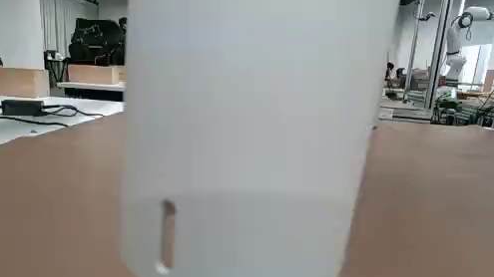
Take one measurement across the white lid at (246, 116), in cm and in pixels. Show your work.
Physical size ≈ 6.0 cm
Endpoints: (126, 111), (372, 122)
Size in pixels = √((372 − 126)² + (122 − 111)²) = 246 px
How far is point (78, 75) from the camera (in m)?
2.15
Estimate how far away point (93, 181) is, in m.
0.44
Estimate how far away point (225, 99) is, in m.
0.08
